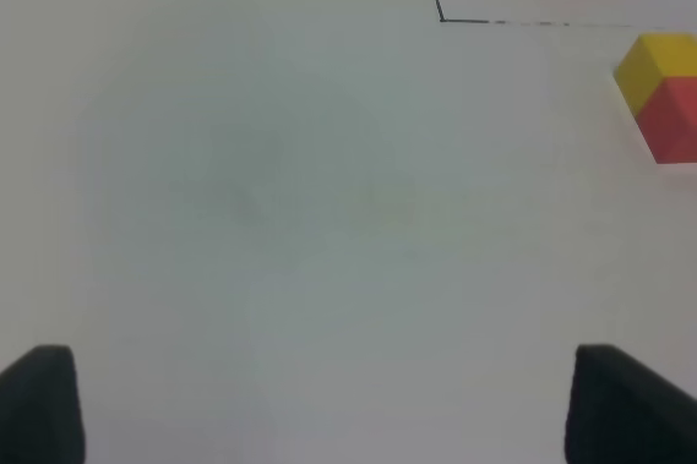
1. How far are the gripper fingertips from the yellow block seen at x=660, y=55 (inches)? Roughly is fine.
17 inches.
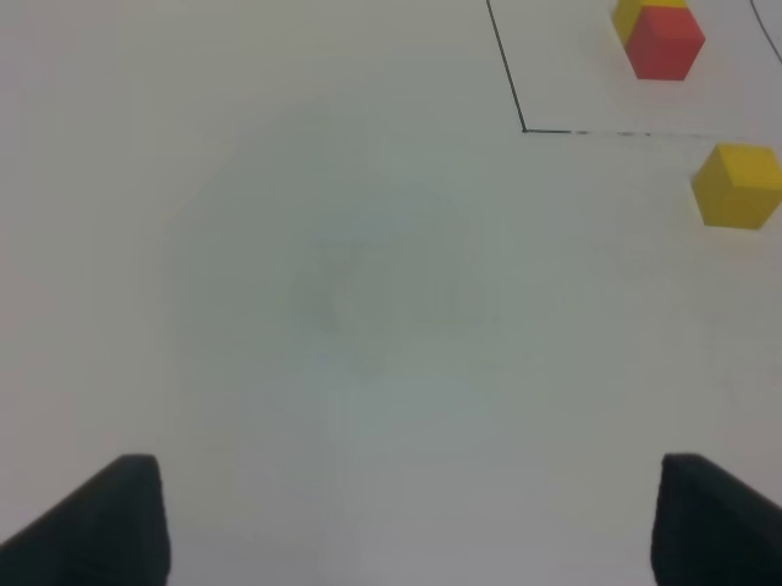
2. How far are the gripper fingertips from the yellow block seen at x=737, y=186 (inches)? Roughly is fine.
17 inches.
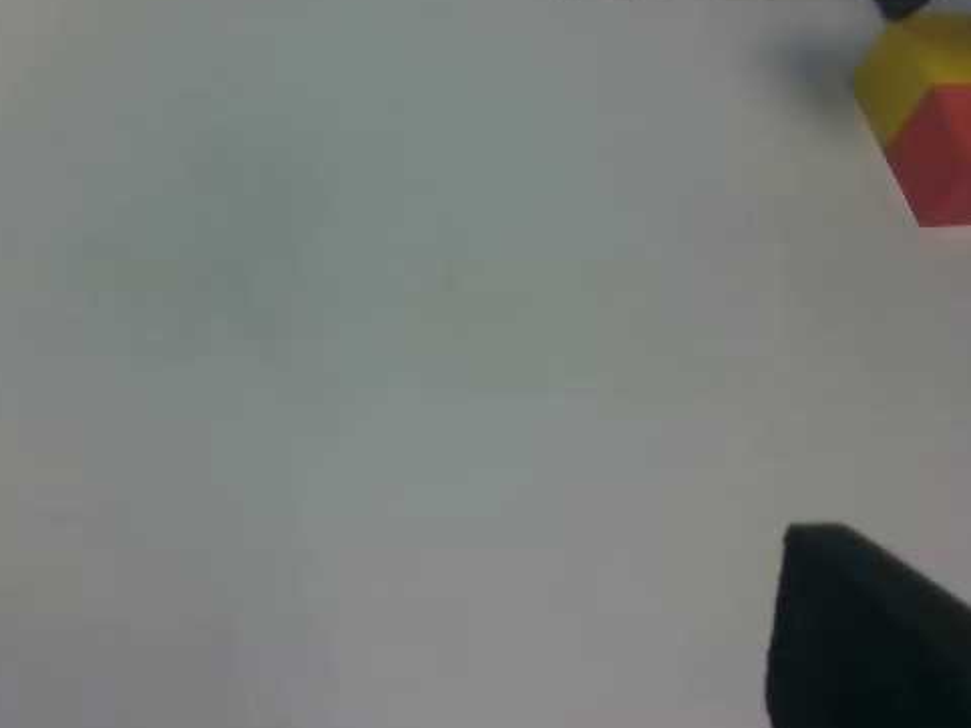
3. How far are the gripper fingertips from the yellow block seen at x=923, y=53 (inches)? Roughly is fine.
17 inches.
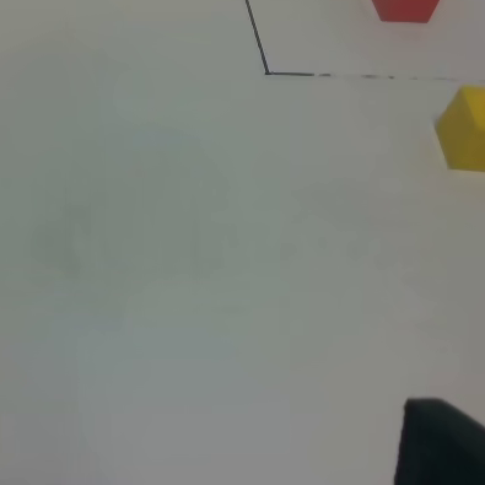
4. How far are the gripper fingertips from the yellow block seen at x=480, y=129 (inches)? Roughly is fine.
17 inches.
